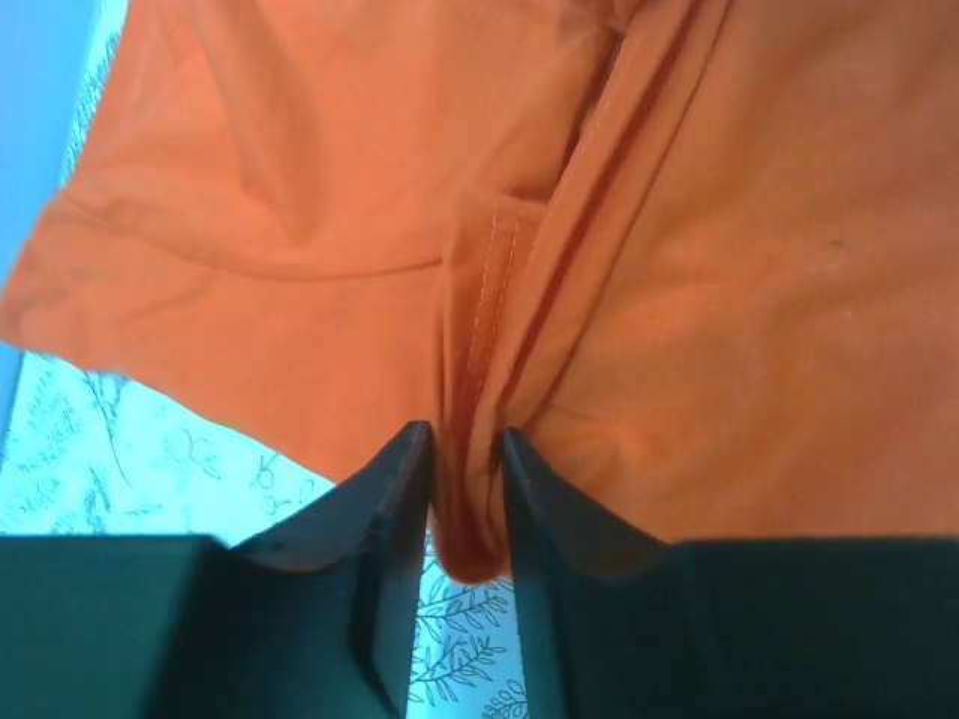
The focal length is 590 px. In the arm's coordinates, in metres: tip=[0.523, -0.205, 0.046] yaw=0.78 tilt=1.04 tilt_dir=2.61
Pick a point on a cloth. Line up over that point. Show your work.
Cloth: pixel (637, 232)
Going straight down, the gripper lands at: (467, 435)
Error right in the picture: about 0.044 m
Error up in the picture: about 0.051 m
Picture right, in the arm's axes = (cos(yaw), sin(yaw)) = (cos(0.78), sin(0.78)) = (0.711, 0.703)
Picture up, in the arm's axes = (-sin(yaw), cos(yaw)) = (-0.703, 0.711)
Move = error right * picture right + error up * picture up = 0.044 * (0.711, 0.703) + 0.051 * (-0.703, 0.711) = (-0.005, 0.067) m
Goal = tip + move = (0.523, -0.205) + (-0.005, 0.067) = (0.518, -0.138) m
Distance to move = sqrt((-0.005)^2 + 0.067^2) = 0.067 m
Lined up before the move (within 0.02 m)? 0.067 >= 0.02, so no
